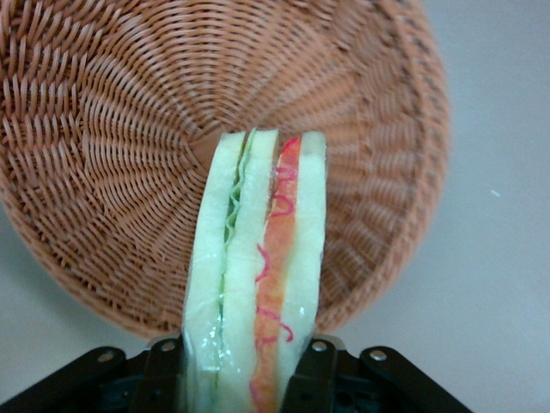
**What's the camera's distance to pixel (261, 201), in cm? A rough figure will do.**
14 centimetres

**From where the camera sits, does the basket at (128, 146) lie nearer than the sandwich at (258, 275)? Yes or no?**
no

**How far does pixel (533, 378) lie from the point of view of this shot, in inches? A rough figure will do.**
12 inches

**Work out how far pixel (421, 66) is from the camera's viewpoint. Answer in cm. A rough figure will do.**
18 centimetres

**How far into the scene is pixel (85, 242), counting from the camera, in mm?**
255 millimetres

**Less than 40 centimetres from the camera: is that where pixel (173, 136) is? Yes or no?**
yes

